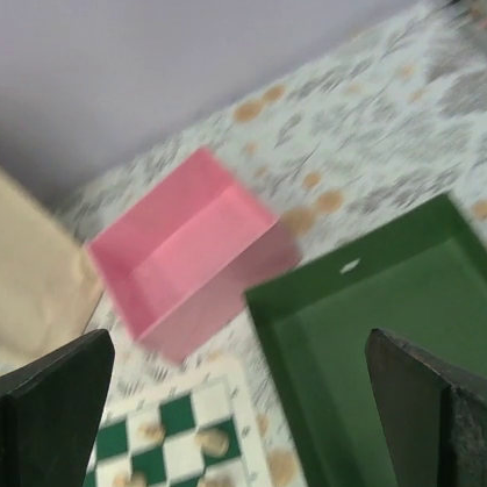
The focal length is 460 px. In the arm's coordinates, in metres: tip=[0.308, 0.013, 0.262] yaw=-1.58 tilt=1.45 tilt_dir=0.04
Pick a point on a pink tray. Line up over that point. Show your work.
Pink tray: at (179, 260)
Going straight down, the gripper lands at: (382, 469)
Offset right in the image ≈ -0.183 m
Offset up in the image ≈ 0.236 m
Image right, in the arm's axes = (cos(yaw), sin(yaw)) = (cos(-1.58), sin(-1.58)) = (-0.009, -1.000)
Image up, in the arm's axes = (-sin(yaw), cos(yaw)) = (1.000, -0.009)
Move = offset right × image right + offset up × image up = -0.183 × (-0.009, -1.000) + 0.236 × (1.000, -0.009) = (0.238, 0.181) m
Target = tip + move = (0.308, 0.013) + (0.238, 0.181) = (0.546, 0.194) m
Distance to move = √(0.238² + 0.181²) = 0.299 m
Lined up before the move (within 0.02 m)? 0.299 ≥ 0.02, so no
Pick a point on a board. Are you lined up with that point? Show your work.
Board: at (209, 398)
Going straight down, the gripper lands at: (382, 469)
Offset right in the image ≈ -0.146 m
Offset up in the image ≈ 0.075 m
Image right, in the arm's axes = (cos(yaw), sin(yaw)) = (cos(-1.58), sin(-1.58)) = (-0.009, -1.000)
Image up, in the arm's axes = (-sin(yaw), cos(yaw)) = (1.000, -0.009)
Move = offset right × image right + offset up × image up = -0.146 × (-0.009, -1.000) + 0.075 × (1.000, -0.009) = (0.076, 0.145) m
Target = tip + move = (0.308, 0.013) + (0.076, 0.145) = (0.384, 0.158) m
Distance to move = √(0.076² + 0.145²) = 0.164 m
Lined up (within 0.02 m)? 0.164 ≥ 0.02, so no
